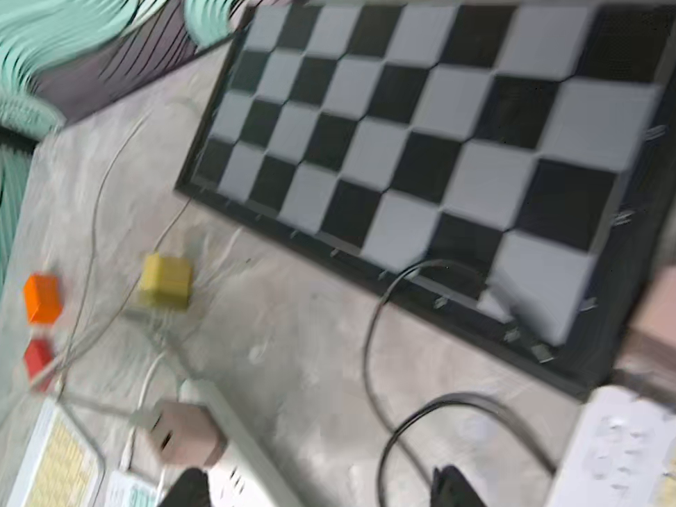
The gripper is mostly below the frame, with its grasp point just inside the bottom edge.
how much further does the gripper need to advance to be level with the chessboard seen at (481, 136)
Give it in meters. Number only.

0.194

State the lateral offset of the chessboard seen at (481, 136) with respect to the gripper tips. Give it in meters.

0.094 to the right

